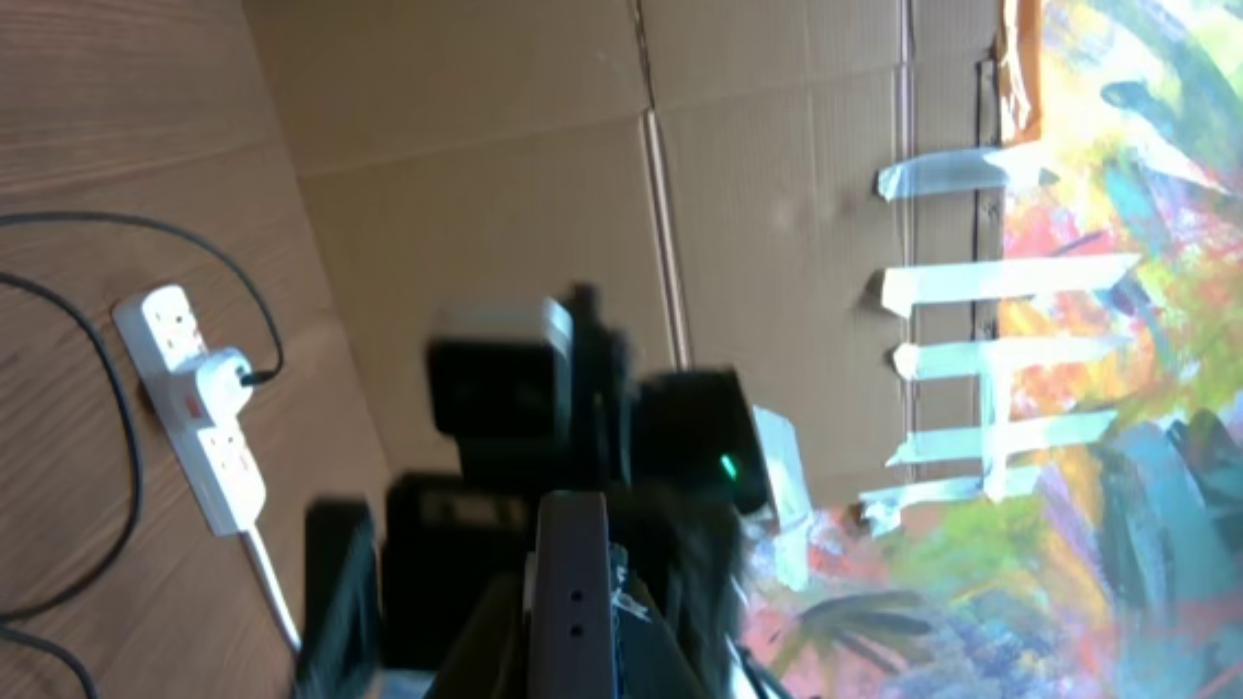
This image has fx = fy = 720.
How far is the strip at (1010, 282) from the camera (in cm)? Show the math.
True size: about 32.2 cm
Edges: (881, 294), (1128, 272)
Size in the image = sqrt((1128 - 881)^2 + (294 - 272)^2) = 248 px
Depth = focal length * true size / size in the image = 720 * 32.2 / 248 = 93.5 cm
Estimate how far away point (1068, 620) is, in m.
1.129
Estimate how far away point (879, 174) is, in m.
0.867
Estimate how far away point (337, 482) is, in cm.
84.2
